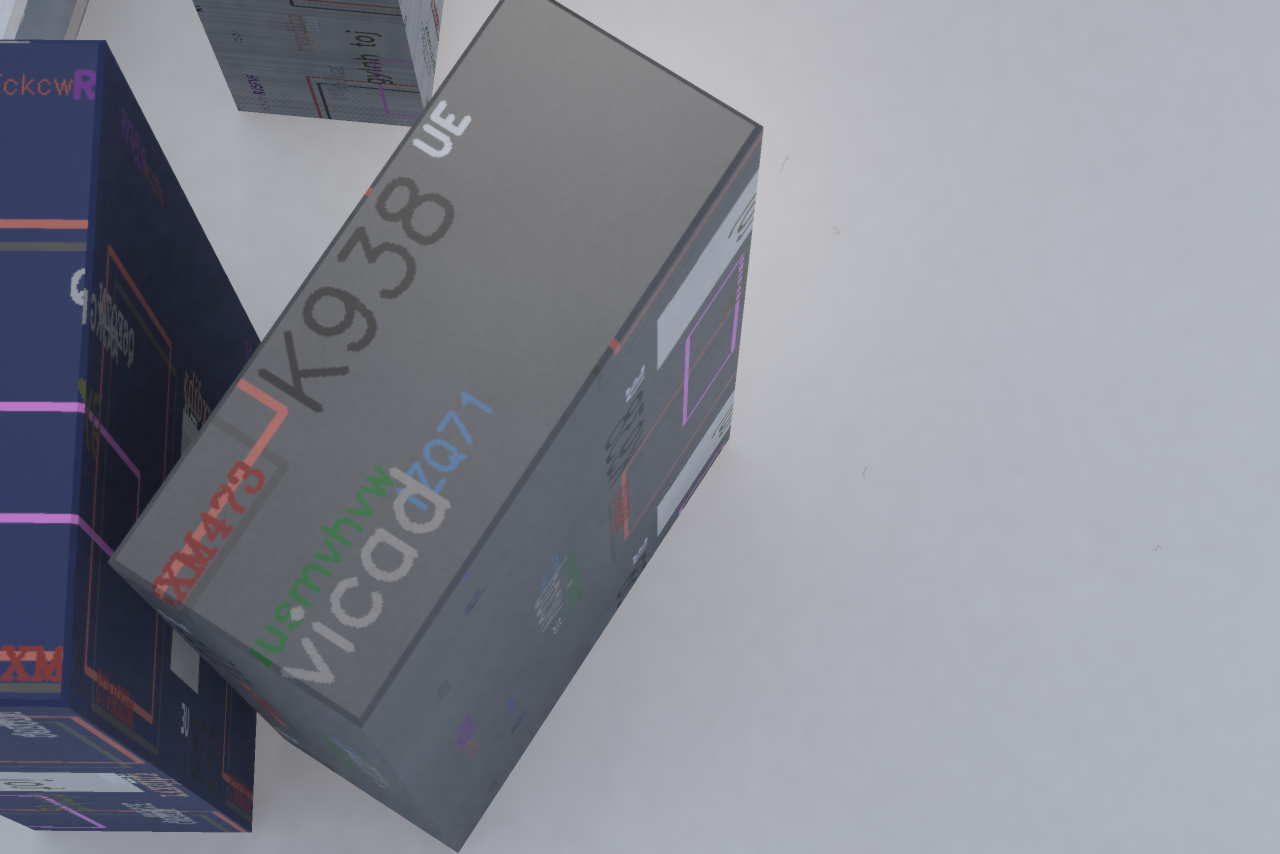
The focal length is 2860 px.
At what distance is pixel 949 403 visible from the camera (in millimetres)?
538

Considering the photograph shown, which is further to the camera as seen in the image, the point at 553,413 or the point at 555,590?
the point at 555,590

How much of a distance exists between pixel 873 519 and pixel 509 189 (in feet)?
0.611

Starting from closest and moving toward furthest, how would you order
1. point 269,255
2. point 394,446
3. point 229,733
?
point 394,446 → point 229,733 → point 269,255

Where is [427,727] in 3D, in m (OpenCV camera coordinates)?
(-0.030, 0.042, 0.397)

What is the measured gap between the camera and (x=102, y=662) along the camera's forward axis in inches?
14.92

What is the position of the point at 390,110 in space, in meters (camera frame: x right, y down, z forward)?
(-0.047, -0.060, 0.543)

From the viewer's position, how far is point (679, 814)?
1.709 feet

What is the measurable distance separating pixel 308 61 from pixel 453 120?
0.162 metres

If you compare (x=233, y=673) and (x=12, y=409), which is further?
(x=233, y=673)

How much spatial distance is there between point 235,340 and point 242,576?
14.8 centimetres

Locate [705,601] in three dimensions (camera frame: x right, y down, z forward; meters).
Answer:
(0.012, 0.032, 0.530)

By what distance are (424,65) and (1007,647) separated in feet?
0.503

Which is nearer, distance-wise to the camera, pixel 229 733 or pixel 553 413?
pixel 553 413

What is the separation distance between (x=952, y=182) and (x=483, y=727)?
0.524 ft

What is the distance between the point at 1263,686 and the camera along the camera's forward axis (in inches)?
20.69

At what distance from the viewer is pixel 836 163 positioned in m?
0.550

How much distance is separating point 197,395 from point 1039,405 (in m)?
0.168

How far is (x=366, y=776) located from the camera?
0.459m

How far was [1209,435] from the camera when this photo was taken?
1.761 feet

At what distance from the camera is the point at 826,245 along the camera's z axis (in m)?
0.546

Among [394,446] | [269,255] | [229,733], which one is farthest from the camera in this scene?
[269,255]

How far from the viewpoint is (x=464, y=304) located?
1.181ft
